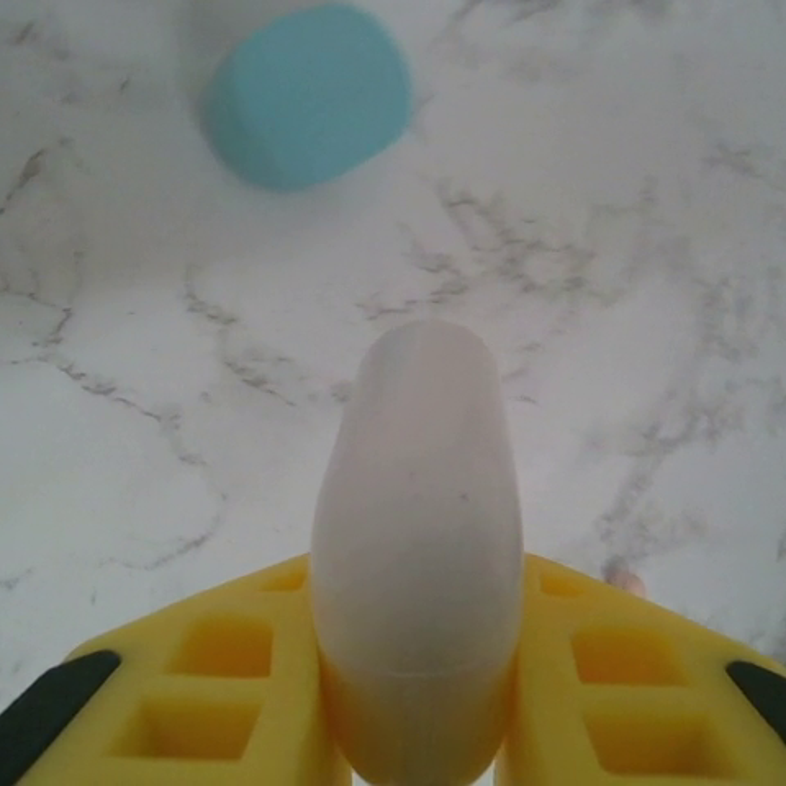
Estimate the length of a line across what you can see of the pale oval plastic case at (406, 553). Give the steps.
Actual span ~ 2.3 cm
Edges: (311, 553), (523, 553)
Span in the image = 523 - 311 = 212 px
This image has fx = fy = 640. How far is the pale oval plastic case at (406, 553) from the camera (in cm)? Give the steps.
Depth = focal length * actual span / span in the image = 640 * 2.3 / 212 = 6.9 cm
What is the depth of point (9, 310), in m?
0.144
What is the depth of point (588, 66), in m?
0.289
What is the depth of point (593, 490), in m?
0.290
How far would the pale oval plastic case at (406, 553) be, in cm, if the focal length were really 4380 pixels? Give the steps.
Depth = focal length * actual span / span in the image = 4380 * 2.3 / 212 = 47.5 cm
